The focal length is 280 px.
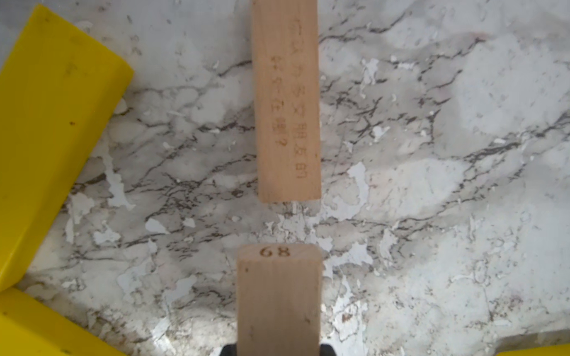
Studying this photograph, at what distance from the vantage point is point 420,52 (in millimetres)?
133

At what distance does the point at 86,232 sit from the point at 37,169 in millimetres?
30

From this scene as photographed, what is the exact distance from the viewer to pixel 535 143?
0.487ft

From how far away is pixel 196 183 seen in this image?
0.12 m

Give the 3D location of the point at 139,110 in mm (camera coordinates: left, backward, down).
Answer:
(58, -111, -25)

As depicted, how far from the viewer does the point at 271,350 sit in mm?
71

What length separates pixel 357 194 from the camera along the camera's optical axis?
0.431ft

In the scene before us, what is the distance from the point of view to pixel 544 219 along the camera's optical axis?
6.02 inches

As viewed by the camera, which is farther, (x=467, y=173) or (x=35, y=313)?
(x=467, y=173)

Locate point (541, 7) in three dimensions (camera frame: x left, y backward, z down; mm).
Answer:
(-120, -143, -75)

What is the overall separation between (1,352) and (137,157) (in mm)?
82

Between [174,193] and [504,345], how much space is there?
18.9cm

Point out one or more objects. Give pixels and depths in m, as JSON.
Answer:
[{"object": "tan building block", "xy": [278, 299], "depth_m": 0.071}]

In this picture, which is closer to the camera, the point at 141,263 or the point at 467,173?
the point at 141,263

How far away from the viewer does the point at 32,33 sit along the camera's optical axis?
0.293ft

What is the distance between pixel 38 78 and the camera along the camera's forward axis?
0.09m

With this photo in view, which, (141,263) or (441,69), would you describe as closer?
(141,263)

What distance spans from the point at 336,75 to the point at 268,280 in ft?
0.30
